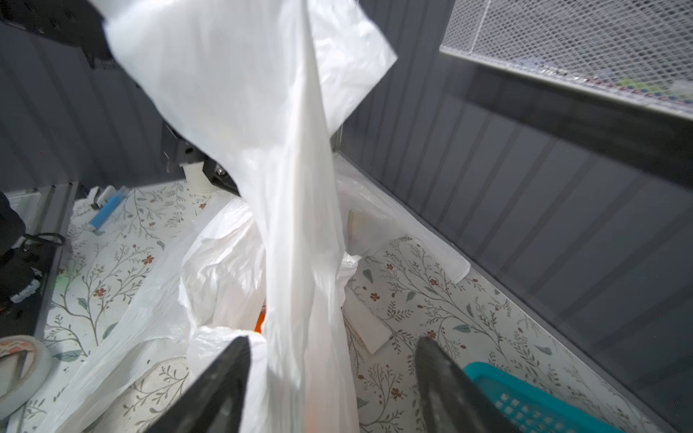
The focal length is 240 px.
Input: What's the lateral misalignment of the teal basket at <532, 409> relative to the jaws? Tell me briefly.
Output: Roughly 0.210 metres right for the teal basket at <532, 409>.
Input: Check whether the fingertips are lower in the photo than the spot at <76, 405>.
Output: No.
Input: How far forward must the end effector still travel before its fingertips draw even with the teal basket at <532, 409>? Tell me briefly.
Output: Something like 0.084 metres.
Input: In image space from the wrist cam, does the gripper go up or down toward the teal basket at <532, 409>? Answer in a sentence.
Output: Move the hand down.
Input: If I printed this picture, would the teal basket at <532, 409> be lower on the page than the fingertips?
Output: Yes.
